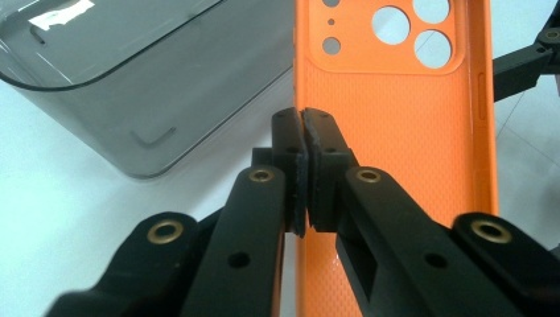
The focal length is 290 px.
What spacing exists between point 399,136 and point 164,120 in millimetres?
104

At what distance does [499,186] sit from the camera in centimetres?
21.5

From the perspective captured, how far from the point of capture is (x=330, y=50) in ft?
0.355

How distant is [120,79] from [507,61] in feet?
0.525

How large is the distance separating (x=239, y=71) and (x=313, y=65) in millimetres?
68

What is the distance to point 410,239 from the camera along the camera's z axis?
4.9 centimetres

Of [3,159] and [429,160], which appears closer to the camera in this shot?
[429,160]

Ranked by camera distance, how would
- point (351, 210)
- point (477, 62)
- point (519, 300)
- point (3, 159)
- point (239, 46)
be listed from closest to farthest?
point (519, 300) < point (351, 210) < point (477, 62) < point (239, 46) < point (3, 159)

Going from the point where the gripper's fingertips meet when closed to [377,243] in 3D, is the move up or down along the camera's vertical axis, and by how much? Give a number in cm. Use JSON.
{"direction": "down", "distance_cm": 2.0}

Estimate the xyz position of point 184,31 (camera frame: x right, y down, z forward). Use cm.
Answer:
(-3.3, -4.4, 9.8)

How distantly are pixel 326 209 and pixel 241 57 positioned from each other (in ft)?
0.343

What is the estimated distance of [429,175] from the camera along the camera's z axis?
4.09 inches

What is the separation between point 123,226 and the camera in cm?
16.5

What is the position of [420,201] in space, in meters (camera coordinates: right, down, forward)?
(0.051, 0.016, 0.104)

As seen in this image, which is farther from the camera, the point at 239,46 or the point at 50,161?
the point at 50,161

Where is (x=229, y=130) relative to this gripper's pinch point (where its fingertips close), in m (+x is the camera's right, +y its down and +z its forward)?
(-0.039, -0.015, 0.087)

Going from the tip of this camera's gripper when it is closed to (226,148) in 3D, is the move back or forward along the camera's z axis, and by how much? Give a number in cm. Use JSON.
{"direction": "forward", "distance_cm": 8.2}

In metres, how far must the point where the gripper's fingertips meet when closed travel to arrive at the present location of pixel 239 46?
0.063

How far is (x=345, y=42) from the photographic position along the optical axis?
0.352ft

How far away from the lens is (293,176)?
0.075 metres

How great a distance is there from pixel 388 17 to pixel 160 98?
228 millimetres

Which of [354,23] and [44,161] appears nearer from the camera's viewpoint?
[354,23]

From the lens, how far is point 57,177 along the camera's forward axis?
0.168 m

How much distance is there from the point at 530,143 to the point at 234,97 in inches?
9.57

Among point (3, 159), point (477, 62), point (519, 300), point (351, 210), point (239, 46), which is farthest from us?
point (3, 159)

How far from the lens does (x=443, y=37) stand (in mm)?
261

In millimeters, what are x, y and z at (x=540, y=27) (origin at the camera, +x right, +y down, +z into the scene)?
(266, -134, 291)
